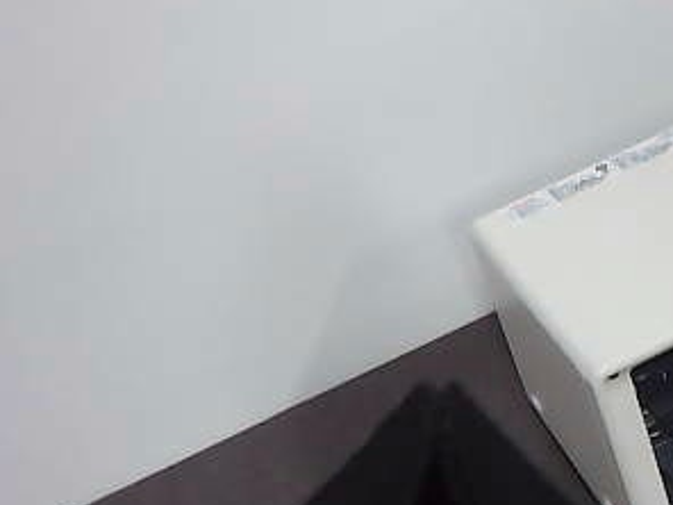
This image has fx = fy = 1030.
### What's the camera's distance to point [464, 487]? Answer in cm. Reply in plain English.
From the lens, point [464, 487] is about 10.1 cm away.

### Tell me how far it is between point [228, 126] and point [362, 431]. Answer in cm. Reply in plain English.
distance from point [228, 126] to point [362, 431] is roughly 28.7 cm

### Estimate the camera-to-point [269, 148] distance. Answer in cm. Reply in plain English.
The distance from the camera to point [269, 148] is 85.7 cm.

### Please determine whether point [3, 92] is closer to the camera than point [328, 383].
yes

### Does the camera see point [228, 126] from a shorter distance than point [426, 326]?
yes

